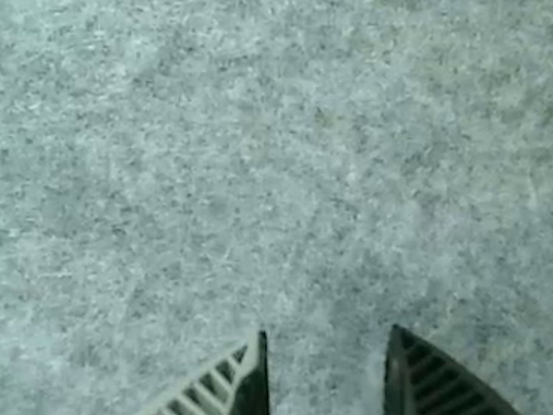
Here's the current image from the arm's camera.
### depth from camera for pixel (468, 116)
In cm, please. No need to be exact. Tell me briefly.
Measured from the camera, pixel (468, 116) is 17 cm away.

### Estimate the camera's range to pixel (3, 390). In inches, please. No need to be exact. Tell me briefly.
The camera sees pixel (3, 390) at a depth of 7 in.

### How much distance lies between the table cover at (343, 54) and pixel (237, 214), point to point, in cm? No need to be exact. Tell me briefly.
The real-world distance between the table cover at (343, 54) and pixel (237, 214) is approximately 5 cm.

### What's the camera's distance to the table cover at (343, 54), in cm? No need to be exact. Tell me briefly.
The table cover at (343, 54) appears at a camera distance of 18 cm.

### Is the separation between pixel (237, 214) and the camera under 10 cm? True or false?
false

